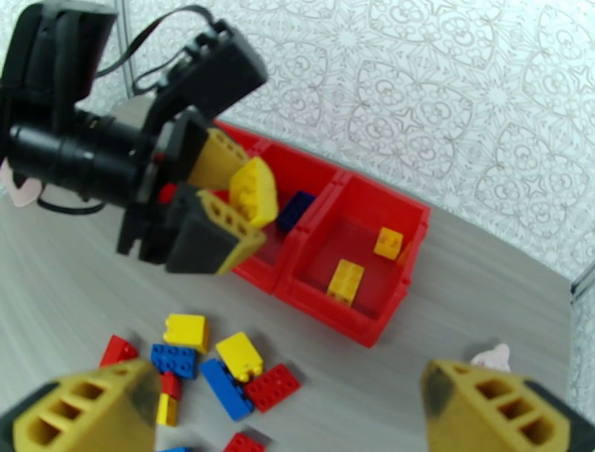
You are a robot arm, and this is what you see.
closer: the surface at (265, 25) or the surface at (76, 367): surface at (76, 367)
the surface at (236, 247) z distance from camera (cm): 18
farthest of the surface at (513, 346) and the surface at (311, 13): surface at (311, 13)
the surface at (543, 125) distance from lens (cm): 31
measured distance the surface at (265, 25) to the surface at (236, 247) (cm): 45
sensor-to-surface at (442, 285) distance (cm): 38
